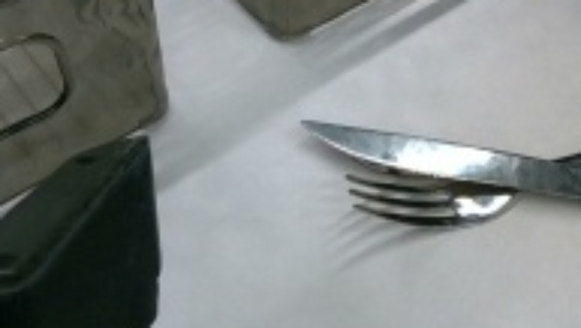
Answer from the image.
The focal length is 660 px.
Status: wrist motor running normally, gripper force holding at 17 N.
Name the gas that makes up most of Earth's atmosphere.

Nitrogen

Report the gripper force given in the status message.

17 N

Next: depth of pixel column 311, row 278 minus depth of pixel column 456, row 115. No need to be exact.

-4 cm

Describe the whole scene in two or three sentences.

A metal knife and fork lie together on a pale, smooth surface, with the knife resting partly over the fork. Smoky translucent containers are partly visible at the top and upper left. A dark, angular piece, probably part of the gripper, fills the lower left corner.

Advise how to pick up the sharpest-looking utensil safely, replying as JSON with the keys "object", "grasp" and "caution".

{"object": "knife", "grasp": "hold it by the handle end on the right", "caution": "keep clear of the blade edge and lift slowly, as it overlaps the fork"}

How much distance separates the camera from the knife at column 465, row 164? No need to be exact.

22 cm

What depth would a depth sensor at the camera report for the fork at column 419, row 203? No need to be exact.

22 cm

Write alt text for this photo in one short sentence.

A knife and fork lying on a pale surface near smoky translucent containers.

